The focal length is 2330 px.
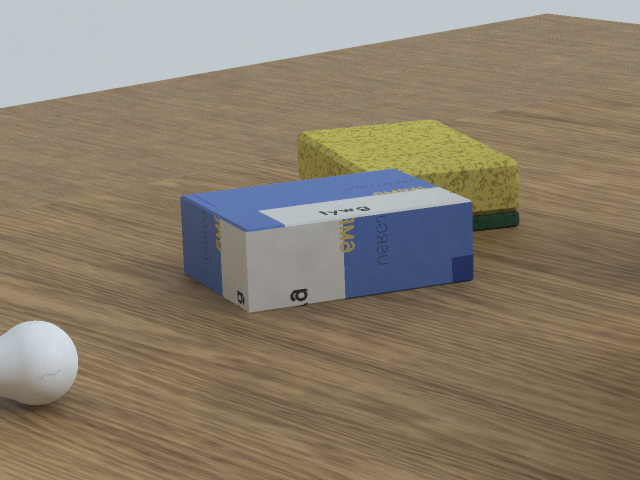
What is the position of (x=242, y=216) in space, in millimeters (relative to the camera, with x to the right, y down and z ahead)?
(-27, -8, 800)

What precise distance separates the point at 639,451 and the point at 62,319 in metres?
0.234

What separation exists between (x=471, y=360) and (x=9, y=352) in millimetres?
145

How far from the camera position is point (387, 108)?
5.810 m

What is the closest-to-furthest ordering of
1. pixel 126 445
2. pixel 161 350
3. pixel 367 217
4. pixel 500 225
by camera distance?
pixel 126 445, pixel 161 350, pixel 367 217, pixel 500 225

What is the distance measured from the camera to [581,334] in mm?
750

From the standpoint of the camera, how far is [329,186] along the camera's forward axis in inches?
33.12

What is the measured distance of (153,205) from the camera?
95.6 centimetres

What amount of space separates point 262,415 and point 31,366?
0.228ft

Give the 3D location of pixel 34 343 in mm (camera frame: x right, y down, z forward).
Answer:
(-84, 30, 685)

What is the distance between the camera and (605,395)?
0.686 meters

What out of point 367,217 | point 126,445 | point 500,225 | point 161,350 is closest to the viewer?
point 126,445

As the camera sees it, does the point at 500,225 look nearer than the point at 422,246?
No

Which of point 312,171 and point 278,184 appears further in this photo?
point 312,171

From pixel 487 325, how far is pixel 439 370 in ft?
0.170

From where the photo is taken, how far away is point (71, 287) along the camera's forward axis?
2.727ft

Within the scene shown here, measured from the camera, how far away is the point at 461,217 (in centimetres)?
81.2

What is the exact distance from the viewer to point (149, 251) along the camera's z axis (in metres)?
0.879

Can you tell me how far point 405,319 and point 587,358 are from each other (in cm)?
7.5

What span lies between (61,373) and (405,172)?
22.9 centimetres

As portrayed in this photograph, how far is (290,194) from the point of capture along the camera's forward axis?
2.725ft

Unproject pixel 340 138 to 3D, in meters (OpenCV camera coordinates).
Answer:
(0.008, -0.041, 0.943)
